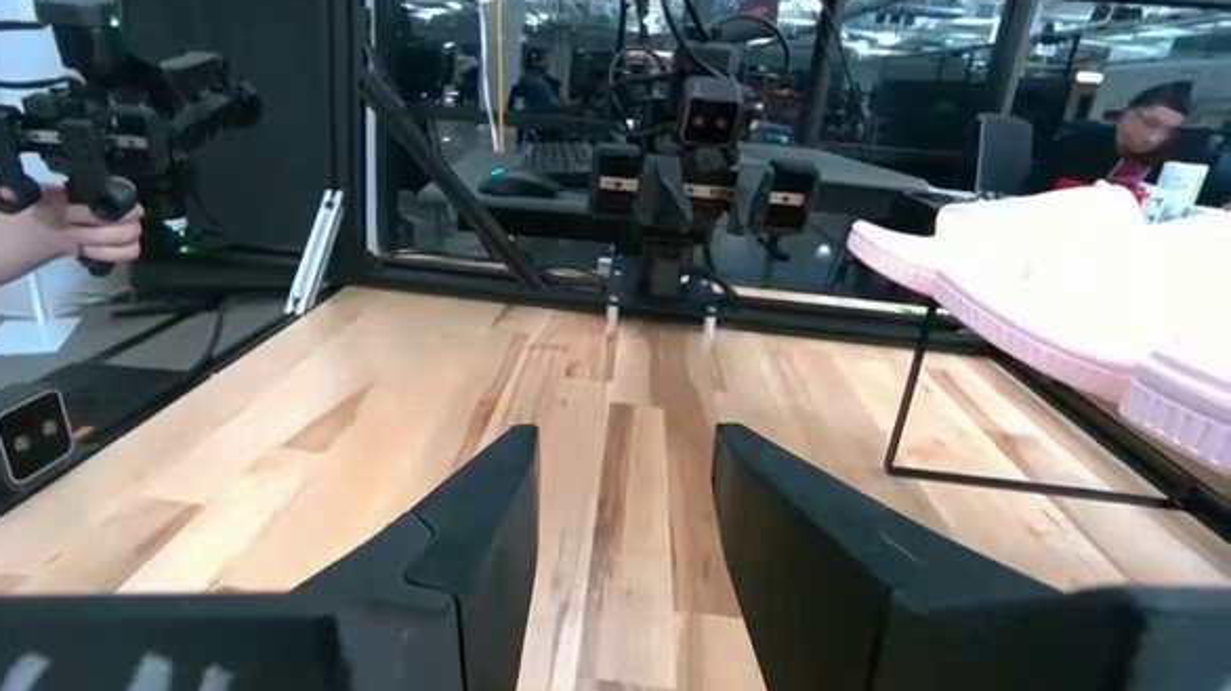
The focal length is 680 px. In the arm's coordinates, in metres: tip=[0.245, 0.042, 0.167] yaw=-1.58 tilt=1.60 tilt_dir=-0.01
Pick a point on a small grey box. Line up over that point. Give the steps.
Small grey box: pixel (15, 433)
Where the gripper would land: below the picture
Gap right in the picture ≈ -0.297 m
Gap up in the picture ≈ 0.224 m
Picture right, in the arm's axes = (cos(yaw), sin(yaw)) = (cos(-1.58), sin(-1.58)) = (-0.009, -1.000)
Picture up, in the arm's axes = (-sin(yaw), cos(yaw)) = (1.000, -0.009)
Move = gap right · picture right + gap up · picture up = -0.297 · (-0.009, -1.000) + 0.224 · (1.000, -0.009) = (0.227, 0.295) m
Goal = tip + move = (0.245, 0.042) + (0.227, 0.295) = (0.472, 0.337) m
Length of the move = √(0.227² + 0.295²) = 0.372 m
Already lined up (within 0.02 m)? 0.372 ≥ 0.02, so no
